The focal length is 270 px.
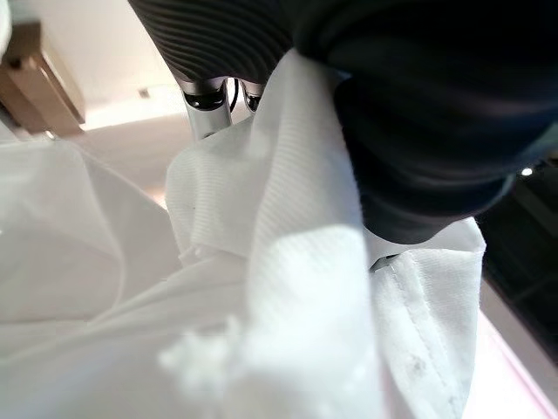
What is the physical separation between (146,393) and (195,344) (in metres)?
0.028

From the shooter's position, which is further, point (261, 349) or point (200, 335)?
point (200, 335)

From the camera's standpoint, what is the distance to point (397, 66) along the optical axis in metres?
0.040

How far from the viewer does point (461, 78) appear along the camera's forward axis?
0.037 metres

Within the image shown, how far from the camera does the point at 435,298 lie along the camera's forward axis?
0.105 meters

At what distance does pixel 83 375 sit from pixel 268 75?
0.133m

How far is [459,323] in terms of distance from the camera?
0.341 feet

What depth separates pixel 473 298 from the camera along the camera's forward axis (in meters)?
0.108

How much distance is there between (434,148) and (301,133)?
0.078ft

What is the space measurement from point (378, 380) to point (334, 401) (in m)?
0.013

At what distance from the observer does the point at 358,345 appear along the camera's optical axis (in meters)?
0.061

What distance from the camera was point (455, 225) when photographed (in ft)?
0.341

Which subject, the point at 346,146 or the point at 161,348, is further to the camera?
the point at 161,348

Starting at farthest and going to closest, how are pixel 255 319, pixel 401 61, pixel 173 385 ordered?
pixel 173 385 > pixel 255 319 > pixel 401 61

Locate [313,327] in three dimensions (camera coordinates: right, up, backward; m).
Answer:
(0.006, -0.022, -0.057)

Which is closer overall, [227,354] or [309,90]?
[309,90]

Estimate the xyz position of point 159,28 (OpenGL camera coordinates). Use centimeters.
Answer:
(-3.2, 5.0, -7.0)

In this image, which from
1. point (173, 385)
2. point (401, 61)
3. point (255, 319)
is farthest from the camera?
point (173, 385)

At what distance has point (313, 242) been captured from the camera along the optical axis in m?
0.056

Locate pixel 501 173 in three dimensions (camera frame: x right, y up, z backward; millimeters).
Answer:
(35, 8, -45)

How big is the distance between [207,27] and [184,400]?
0.337ft

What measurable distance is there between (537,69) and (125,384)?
0.142 meters

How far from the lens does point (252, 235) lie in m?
0.068
